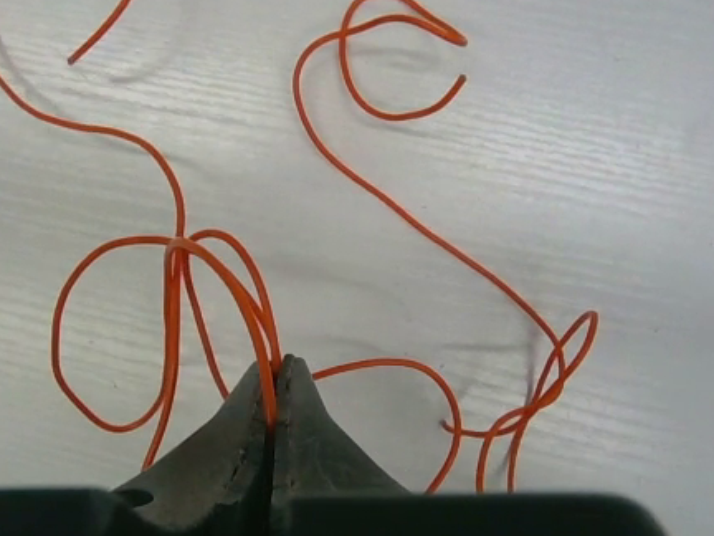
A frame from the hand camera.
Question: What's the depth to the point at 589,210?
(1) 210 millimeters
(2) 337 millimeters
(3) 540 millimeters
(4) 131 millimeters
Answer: 1

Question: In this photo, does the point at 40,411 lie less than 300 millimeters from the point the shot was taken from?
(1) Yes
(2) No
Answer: 1

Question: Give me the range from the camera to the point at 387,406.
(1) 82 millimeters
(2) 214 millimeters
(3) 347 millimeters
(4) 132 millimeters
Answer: 2

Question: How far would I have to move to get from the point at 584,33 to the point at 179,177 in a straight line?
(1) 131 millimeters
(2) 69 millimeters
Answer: 1

